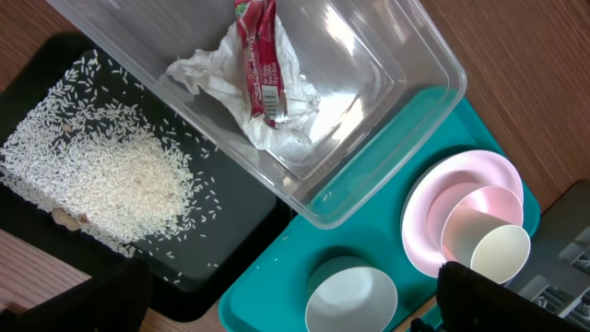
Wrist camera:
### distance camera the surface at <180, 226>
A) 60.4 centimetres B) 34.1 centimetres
B

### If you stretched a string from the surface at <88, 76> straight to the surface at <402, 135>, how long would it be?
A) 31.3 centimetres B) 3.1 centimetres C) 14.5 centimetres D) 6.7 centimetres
A

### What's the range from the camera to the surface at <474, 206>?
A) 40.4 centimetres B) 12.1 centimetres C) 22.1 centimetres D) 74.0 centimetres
A

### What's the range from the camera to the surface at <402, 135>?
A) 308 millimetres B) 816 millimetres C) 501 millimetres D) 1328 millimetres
A

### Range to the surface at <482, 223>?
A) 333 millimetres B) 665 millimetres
A

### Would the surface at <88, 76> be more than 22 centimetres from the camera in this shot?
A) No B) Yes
B

